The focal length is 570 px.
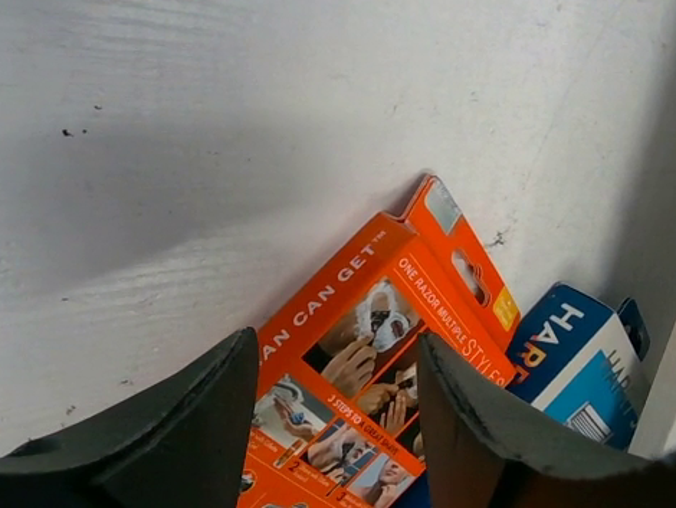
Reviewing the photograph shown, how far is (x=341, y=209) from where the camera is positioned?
0.204 metres

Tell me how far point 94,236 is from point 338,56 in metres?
0.093

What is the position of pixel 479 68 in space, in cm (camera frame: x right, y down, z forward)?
(5.2, -6.8, 20.9)

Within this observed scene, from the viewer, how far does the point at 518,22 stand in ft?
0.686

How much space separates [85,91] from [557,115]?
0.179 meters

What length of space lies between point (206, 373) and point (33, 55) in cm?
9.7

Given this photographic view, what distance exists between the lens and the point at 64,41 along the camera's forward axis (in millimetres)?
148

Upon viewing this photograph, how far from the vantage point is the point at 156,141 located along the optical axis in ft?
0.548

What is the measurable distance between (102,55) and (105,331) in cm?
8.3

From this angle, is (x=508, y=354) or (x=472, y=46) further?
(x=508, y=354)

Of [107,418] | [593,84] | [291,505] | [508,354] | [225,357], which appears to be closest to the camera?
[107,418]

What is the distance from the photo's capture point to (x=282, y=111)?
181 millimetres

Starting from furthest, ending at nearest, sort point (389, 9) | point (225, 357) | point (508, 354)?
point (508, 354) > point (389, 9) > point (225, 357)

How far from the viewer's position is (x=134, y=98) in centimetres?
16.0

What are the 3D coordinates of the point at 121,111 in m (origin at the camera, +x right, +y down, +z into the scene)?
(-0.060, -0.039, 0.160)

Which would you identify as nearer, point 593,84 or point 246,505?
point 246,505

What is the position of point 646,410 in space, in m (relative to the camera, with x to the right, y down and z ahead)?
(0.148, 0.075, 0.261)

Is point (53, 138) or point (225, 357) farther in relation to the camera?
point (53, 138)

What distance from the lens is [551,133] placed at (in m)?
0.238

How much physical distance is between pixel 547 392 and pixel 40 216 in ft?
0.686

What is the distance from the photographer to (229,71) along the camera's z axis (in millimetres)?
169

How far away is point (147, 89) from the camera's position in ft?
0.529

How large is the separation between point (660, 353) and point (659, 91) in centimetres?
17.8
